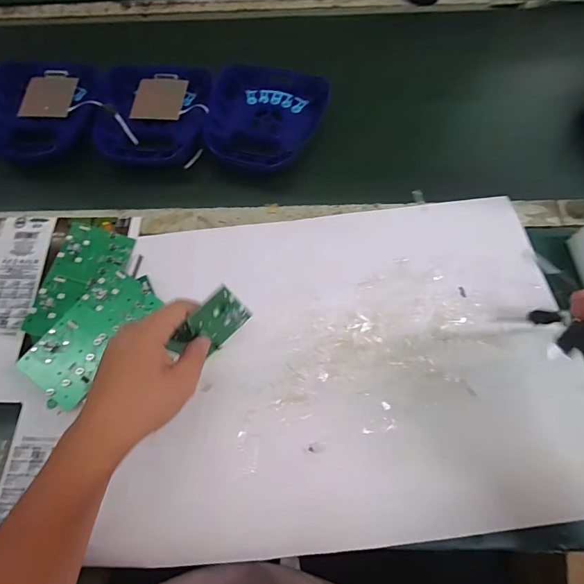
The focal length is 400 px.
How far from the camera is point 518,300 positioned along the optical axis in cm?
46.2

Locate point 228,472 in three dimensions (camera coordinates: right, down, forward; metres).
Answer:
(-0.065, 0.185, 0.407)

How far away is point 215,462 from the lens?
410mm

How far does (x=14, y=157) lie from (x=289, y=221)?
438mm

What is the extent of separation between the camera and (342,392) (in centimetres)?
43.3

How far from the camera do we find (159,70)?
0.64 meters

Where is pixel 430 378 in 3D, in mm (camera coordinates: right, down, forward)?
(148, 93, 437)

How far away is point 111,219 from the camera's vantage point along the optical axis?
520 mm

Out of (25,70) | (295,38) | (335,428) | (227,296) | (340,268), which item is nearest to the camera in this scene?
(227,296)

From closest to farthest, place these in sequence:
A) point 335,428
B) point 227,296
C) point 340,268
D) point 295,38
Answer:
point 227,296, point 335,428, point 340,268, point 295,38

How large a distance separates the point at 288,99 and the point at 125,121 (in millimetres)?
244

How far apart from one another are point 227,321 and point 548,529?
1.166 ft

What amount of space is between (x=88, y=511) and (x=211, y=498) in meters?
0.12

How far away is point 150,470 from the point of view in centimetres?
40.4

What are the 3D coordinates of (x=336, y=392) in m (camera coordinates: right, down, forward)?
(0.047, 0.108, 0.434)

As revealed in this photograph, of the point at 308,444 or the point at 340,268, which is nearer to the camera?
the point at 308,444

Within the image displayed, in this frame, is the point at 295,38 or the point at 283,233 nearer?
the point at 283,233

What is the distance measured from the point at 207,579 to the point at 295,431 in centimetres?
20.7

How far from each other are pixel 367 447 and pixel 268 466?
0.10 m

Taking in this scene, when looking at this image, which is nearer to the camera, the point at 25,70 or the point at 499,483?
the point at 499,483

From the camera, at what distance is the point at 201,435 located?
0.42m

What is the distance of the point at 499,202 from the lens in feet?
1.72

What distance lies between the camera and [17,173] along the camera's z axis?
588mm
